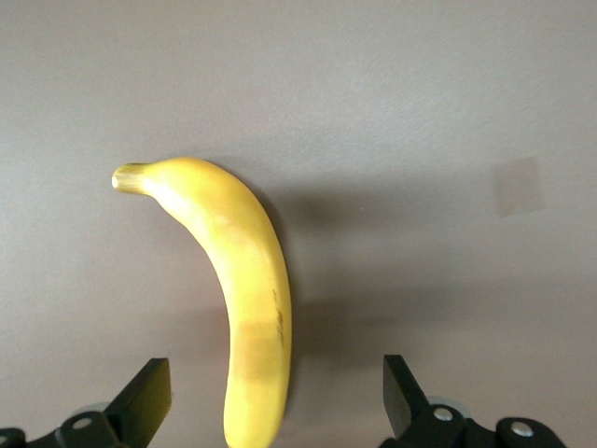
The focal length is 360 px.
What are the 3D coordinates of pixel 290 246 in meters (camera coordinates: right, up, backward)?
(-0.007, -0.011, -0.218)

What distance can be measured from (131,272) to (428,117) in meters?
0.203

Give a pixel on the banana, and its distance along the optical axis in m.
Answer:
(247, 279), 0.195 m

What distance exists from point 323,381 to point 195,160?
0.159m

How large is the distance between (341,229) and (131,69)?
0.153 m

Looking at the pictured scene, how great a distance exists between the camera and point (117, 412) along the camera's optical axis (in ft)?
0.371

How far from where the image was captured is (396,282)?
0.214m

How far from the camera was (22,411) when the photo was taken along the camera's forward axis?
265 millimetres

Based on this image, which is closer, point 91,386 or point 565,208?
point 565,208

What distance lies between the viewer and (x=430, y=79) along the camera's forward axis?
19.0 centimetres

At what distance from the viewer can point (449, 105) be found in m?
0.192

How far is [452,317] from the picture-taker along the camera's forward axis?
0.214 m

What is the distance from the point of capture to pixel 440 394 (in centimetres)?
22.4

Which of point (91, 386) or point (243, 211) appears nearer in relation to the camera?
point (243, 211)

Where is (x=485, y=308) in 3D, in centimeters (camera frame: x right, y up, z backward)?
(10.8, -4.7, -21.0)

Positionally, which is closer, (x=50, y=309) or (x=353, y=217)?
(x=353, y=217)

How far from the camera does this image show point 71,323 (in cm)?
24.6

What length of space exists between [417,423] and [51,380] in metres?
0.268
